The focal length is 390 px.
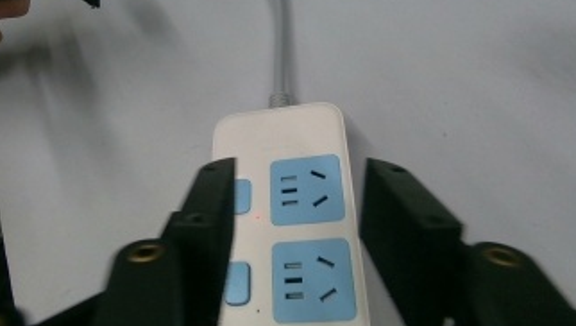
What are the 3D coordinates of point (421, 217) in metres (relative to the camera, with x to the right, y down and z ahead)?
(0.026, 0.011, 0.077)

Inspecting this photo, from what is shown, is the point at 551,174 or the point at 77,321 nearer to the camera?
the point at 77,321

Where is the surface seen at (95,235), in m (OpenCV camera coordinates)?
(-0.116, 0.044, 0.228)

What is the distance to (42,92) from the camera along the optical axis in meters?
0.293

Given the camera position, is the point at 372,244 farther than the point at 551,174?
No

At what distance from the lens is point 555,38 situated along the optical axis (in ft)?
0.787

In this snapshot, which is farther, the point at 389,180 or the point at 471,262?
the point at 389,180

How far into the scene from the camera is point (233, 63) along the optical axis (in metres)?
0.272

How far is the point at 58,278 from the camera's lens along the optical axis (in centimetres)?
21.9

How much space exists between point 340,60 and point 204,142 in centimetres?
10.4

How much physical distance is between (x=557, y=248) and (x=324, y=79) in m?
0.152

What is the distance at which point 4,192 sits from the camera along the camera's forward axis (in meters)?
0.253

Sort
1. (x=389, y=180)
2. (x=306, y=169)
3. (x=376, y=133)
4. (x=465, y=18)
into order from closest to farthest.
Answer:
(x=389, y=180) → (x=306, y=169) → (x=376, y=133) → (x=465, y=18)

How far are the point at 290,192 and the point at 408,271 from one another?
0.111 m

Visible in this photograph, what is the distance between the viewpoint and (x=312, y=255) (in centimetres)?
17.4

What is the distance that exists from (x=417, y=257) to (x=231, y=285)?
0.113 metres

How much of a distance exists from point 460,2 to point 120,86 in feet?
0.803

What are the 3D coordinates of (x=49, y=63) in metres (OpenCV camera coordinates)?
(-0.198, -0.083, 0.307)

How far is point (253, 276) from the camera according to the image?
0.567ft

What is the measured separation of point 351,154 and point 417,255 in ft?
0.497

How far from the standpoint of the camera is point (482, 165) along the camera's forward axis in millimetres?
211

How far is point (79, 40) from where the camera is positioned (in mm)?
314

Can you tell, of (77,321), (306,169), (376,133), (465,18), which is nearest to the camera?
(77,321)
